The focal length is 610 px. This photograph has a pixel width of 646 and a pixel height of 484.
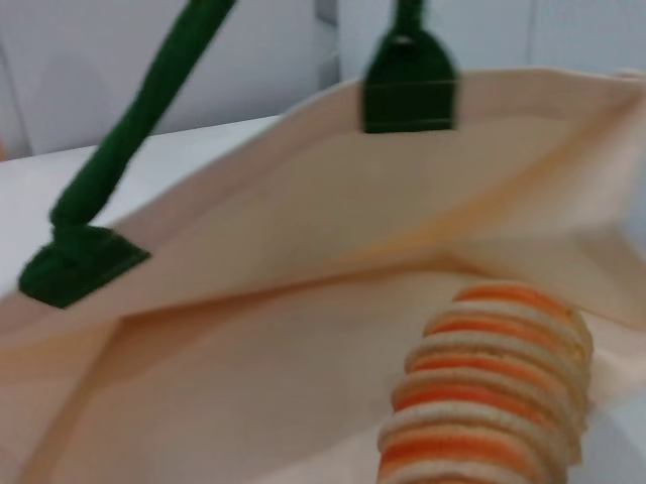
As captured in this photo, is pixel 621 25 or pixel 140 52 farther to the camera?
pixel 140 52

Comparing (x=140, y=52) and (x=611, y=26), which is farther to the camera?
(x=140, y=52)

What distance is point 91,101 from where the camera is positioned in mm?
697

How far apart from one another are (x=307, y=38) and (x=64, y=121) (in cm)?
29.9

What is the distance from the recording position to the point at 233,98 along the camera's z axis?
75.3 centimetres

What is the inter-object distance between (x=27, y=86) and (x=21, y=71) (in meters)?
0.017

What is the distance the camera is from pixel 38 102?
2.219 ft

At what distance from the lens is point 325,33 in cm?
75.4

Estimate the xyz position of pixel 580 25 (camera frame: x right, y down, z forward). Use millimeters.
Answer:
(165, -143, 405)

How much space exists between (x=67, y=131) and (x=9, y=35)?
114 millimetres

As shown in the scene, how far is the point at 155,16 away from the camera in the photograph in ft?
2.236

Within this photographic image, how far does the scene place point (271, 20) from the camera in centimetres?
73.1

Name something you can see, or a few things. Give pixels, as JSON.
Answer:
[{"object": "open bag", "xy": [304, 262]}, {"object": "bread", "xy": [492, 402]}]

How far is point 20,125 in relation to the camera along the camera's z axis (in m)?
0.684

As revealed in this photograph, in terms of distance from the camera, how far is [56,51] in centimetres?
65.9

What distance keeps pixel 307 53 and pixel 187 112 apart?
16.4cm

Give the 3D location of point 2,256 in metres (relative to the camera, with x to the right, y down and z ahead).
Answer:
(-0.264, 0.011, 0.497)
